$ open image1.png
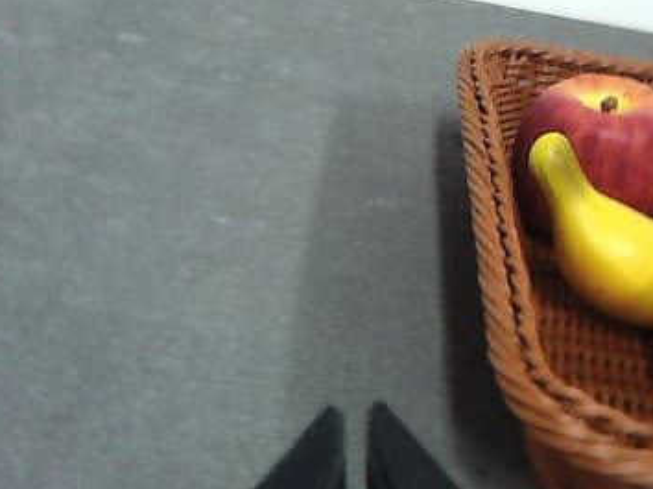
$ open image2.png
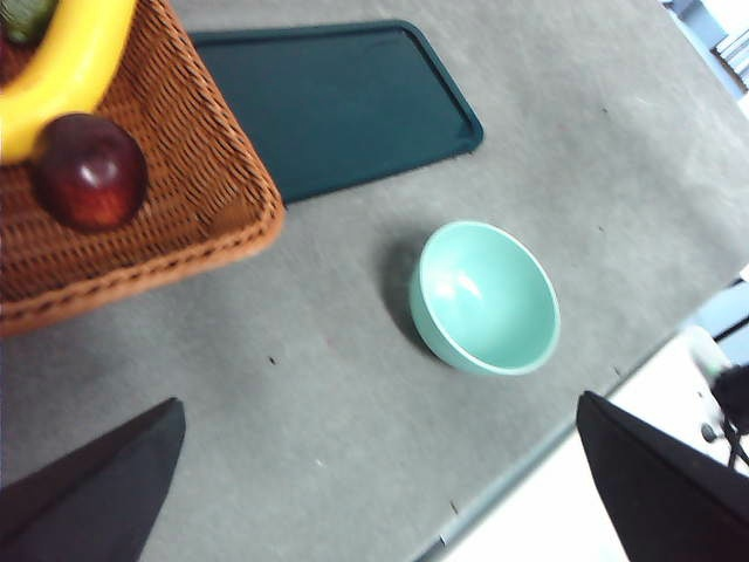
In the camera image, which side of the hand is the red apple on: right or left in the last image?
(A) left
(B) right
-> A
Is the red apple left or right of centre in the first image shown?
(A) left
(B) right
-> B
